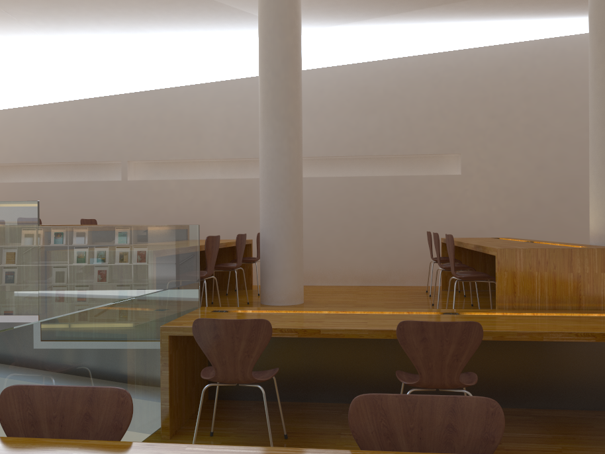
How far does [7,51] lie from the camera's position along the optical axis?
8127mm

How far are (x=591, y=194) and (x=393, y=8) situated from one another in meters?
3.50

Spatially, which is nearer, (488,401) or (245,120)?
(488,401)

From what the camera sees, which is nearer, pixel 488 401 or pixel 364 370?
pixel 488 401

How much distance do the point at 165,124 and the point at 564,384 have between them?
5.85 metres

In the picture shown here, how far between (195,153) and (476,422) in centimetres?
662

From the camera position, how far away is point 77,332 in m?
2.51

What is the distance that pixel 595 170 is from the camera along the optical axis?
414 centimetres

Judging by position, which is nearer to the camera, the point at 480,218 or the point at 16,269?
the point at 16,269

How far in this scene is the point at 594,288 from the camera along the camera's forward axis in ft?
11.8

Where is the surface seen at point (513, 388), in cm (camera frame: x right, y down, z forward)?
(130, 100, 360)

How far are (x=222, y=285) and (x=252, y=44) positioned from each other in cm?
317

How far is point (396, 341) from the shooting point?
369cm

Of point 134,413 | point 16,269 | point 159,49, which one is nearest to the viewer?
point 134,413

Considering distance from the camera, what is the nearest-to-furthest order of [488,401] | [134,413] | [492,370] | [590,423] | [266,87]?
1. [488,401]
2. [134,413]
3. [590,423]
4. [492,370]
5. [266,87]

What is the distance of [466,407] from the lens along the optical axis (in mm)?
1483

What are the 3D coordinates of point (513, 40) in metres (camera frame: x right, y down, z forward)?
(2.63, -2.31, 7.29)

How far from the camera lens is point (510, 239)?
598 centimetres

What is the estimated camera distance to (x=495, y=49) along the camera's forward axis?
720 cm

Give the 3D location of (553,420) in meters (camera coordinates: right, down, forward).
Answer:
(1.45, 1.12, 3.37)

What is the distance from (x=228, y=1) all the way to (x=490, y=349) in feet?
16.1

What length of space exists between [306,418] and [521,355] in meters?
1.38

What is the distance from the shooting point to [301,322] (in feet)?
10.5
